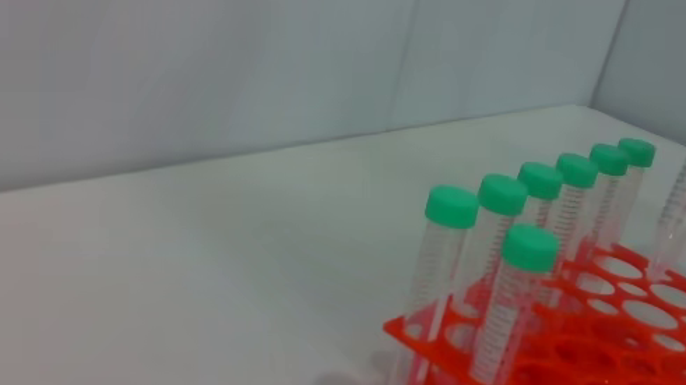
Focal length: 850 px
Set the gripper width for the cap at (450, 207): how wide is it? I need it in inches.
0.8 inches
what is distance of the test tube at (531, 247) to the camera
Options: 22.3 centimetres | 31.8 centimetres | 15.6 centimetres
31.8 centimetres
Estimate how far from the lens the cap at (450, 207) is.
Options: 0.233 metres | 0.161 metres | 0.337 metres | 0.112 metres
0.337 metres
